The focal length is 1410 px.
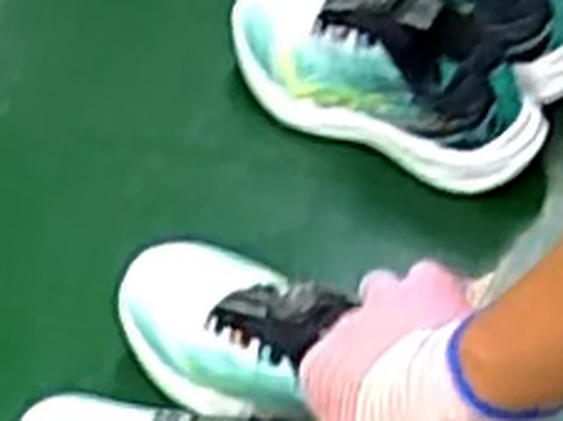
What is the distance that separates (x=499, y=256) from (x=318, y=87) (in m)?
0.164

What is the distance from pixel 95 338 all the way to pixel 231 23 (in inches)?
9.90

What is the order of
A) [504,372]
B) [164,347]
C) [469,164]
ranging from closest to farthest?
[504,372] → [164,347] → [469,164]

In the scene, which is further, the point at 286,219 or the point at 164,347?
the point at 286,219

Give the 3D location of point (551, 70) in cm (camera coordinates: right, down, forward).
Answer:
(17.6, -9.1, 91.7)

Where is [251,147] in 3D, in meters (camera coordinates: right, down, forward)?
(-0.020, -0.043, 0.958)

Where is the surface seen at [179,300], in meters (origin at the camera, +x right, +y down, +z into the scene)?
(-0.058, 0.051, 0.798)

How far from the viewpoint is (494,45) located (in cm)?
90.0

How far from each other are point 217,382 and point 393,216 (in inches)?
7.99

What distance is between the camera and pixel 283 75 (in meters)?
0.960

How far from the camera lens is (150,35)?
102.3 centimetres

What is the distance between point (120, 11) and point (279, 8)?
0.149 meters

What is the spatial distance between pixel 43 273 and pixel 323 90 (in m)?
0.219

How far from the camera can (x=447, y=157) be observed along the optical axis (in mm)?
884

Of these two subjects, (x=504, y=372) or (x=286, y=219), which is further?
(x=286, y=219)

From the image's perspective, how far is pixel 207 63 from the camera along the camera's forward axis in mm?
997

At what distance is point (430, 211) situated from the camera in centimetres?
91.8

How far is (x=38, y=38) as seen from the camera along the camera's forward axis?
1.040 m

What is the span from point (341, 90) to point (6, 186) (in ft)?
0.766

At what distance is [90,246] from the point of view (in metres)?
0.919

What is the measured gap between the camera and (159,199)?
94.6 cm

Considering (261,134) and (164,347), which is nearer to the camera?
(164,347)

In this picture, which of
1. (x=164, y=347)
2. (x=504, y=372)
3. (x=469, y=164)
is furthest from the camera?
(x=469, y=164)
